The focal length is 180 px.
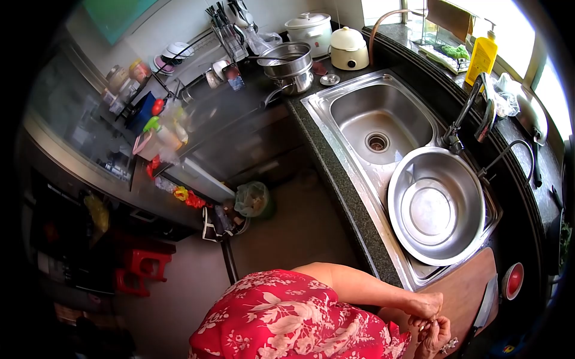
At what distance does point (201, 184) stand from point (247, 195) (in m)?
0.335

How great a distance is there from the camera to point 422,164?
479 millimetres

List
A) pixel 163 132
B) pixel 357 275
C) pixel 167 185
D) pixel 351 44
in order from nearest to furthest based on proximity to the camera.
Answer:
pixel 357 275 → pixel 351 44 → pixel 163 132 → pixel 167 185

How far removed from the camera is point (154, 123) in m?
0.644

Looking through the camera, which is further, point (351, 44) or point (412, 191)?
point (351, 44)

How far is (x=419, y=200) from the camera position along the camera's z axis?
487 mm

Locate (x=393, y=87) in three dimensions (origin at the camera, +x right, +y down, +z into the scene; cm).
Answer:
(41.2, -40.0, 63.2)

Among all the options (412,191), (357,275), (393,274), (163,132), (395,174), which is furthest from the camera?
(163,132)

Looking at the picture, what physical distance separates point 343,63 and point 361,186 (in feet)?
1.875

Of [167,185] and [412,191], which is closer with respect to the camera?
[412,191]

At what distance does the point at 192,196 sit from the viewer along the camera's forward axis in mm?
1128

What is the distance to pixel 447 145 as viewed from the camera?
0.455m

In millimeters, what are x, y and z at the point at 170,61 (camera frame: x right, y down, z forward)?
(-664, -631, 642)

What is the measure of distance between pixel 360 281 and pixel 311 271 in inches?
3.81

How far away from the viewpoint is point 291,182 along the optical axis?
142.9 cm

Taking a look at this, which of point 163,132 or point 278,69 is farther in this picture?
point 163,132

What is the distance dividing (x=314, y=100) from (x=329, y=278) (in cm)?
62.9

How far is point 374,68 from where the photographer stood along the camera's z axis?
689 mm

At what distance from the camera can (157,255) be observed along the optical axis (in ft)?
4.983

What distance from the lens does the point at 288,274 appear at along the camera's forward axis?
23.2 centimetres

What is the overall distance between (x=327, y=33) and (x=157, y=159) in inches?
43.58

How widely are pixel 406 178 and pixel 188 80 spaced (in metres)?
1.313

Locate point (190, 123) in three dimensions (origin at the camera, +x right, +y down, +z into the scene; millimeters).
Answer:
(-571, -309, 835)
